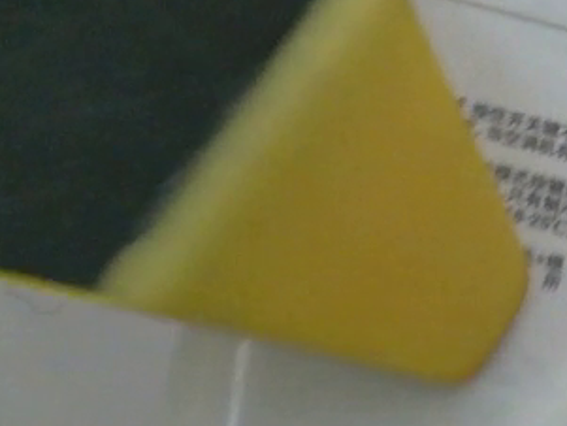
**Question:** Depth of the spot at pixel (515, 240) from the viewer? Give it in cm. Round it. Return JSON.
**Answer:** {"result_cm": 7}

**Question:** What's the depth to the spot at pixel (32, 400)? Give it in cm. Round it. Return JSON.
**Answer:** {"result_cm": 37}

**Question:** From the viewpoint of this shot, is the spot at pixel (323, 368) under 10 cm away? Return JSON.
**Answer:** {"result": true}

